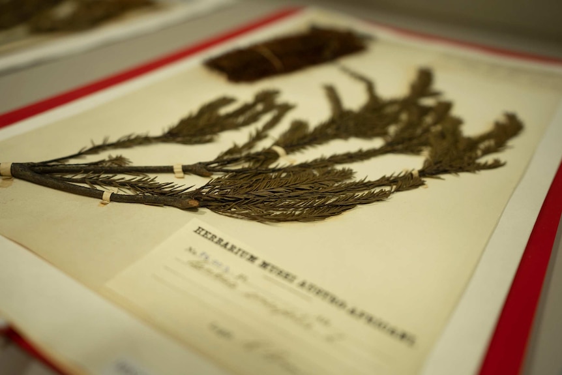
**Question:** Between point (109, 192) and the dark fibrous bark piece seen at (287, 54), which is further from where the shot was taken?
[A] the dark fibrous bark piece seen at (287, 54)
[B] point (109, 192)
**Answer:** [A] the dark fibrous bark piece seen at (287, 54)

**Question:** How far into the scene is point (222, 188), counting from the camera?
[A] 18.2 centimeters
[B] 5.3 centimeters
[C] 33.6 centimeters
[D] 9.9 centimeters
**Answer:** [C] 33.6 centimeters

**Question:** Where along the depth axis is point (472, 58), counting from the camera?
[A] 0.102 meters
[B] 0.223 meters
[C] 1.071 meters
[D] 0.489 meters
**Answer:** [D] 0.489 meters

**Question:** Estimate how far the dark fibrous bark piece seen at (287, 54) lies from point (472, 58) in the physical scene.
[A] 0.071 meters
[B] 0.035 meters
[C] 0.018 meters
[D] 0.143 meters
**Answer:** [D] 0.143 meters

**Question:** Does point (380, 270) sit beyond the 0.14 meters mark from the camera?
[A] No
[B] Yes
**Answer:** [B] Yes

